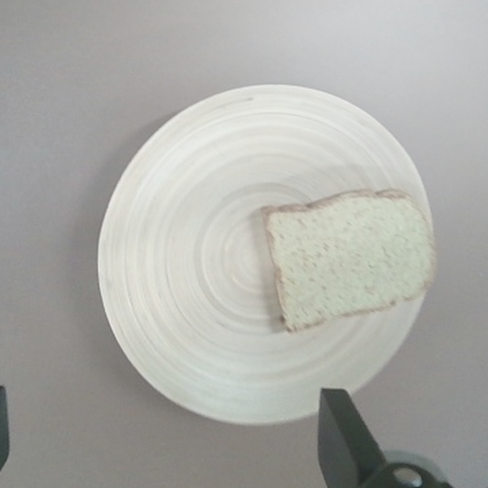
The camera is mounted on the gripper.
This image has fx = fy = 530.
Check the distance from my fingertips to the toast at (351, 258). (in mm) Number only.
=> 345
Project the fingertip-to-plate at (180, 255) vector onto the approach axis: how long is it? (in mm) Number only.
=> 306
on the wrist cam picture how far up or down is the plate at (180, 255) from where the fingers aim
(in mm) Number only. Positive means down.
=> -4
